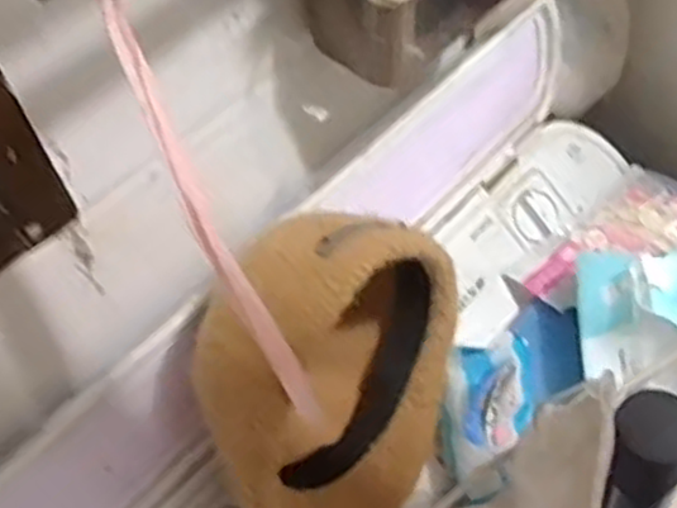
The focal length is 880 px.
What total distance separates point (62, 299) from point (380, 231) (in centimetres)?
21.3

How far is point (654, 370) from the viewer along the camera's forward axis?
64.0 cm

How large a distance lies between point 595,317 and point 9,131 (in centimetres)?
44.4

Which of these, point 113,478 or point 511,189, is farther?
point 511,189

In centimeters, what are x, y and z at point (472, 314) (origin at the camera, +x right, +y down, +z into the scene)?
(12.5, 5.7, 80.5)

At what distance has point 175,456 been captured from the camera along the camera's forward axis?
652mm

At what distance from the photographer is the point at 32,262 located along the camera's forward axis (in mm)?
571

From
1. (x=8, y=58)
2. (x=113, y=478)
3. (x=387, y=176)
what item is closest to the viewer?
(x=8, y=58)

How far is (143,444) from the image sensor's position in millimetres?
643

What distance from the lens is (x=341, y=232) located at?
585 mm

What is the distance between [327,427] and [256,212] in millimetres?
179

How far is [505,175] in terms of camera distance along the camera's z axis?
839 millimetres

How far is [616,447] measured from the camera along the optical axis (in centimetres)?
48.6

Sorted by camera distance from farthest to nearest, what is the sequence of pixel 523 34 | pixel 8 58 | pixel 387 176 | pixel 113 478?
1. pixel 523 34
2. pixel 387 176
3. pixel 113 478
4. pixel 8 58

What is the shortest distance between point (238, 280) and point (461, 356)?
29.7 centimetres

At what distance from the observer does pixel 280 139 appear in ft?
2.248

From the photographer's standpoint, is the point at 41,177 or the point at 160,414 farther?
the point at 160,414

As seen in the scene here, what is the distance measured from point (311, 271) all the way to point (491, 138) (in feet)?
1.070

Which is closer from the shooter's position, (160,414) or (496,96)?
(160,414)

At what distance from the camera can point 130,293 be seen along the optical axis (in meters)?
0.634

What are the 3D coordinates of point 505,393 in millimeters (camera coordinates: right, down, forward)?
(133, 111, 685)

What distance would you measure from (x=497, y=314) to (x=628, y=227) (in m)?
0.151

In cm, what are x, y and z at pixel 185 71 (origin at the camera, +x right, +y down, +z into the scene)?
(-9.5, -11.4, 58.8)
